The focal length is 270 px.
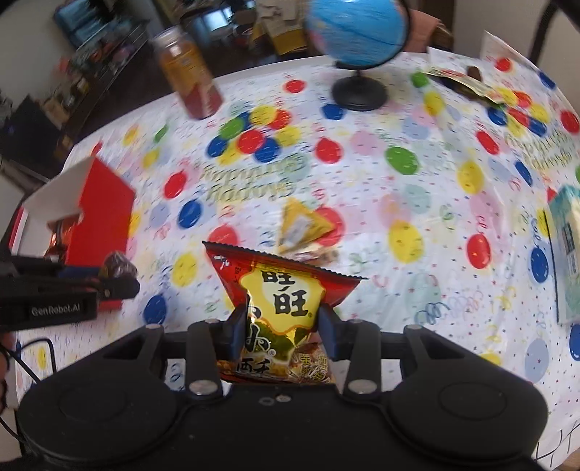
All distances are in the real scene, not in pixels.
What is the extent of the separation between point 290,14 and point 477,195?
1.770 meters

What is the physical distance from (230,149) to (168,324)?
0.887ft

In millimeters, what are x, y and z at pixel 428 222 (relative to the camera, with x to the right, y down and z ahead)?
(167, -28, 282)

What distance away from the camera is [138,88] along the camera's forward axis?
221.8 cm

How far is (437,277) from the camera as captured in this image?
10.11 inches

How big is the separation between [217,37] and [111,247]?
2837 millimetres

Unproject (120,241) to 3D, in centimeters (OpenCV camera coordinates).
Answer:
(-24.8, -0.7, 35.6)

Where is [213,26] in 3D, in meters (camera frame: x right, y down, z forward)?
(-0.914, -2.828, 2.521)

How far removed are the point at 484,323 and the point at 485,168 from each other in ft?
0.653

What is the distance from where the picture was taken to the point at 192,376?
6.0cm

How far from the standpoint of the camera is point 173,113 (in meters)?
0.485

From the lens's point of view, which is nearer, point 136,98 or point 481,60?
point 481,60

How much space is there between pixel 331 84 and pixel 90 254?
18.52 inches

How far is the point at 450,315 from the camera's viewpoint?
0.239 meters

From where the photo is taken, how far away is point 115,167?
0.461m

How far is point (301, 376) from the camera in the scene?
5.05 inches

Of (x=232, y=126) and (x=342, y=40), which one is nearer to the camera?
(x=342, y=40)

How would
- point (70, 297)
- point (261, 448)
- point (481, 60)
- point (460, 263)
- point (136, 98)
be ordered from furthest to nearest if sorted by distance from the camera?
point (136, 98), point (481, 60), point (460, 263), point (70, 297), point (261, 448)

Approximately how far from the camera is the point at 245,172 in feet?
1.208

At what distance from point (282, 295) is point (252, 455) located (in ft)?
0.338

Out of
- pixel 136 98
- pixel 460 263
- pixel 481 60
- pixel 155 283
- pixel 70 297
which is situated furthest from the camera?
pixel 136 98

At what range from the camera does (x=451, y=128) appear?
0.306 m
